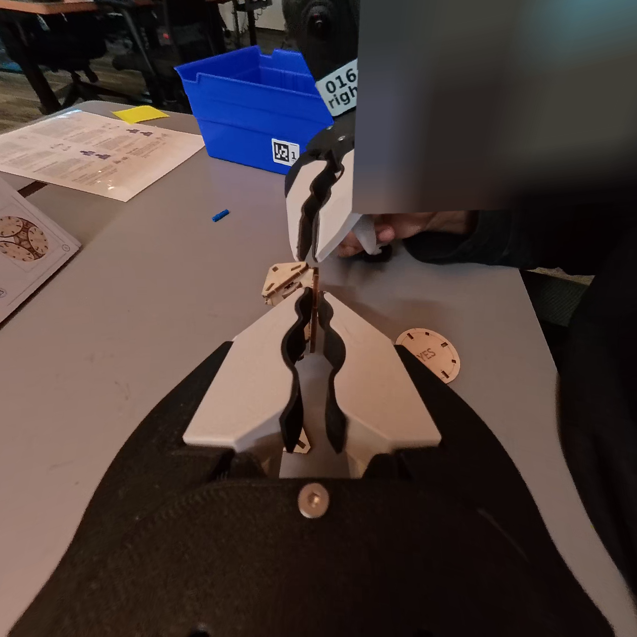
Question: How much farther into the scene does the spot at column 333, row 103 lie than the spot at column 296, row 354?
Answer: by 11.6 cm

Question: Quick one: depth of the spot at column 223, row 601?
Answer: The depth is 3.9 cm.

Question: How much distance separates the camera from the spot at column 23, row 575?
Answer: Around 13.1 cm.

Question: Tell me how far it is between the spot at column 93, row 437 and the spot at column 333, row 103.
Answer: roughly 29.9 cm

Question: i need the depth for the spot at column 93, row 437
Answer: It's about 16.9 cm away.

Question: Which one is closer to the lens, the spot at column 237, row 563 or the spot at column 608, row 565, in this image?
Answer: That would be the spot at column 237, row 563.

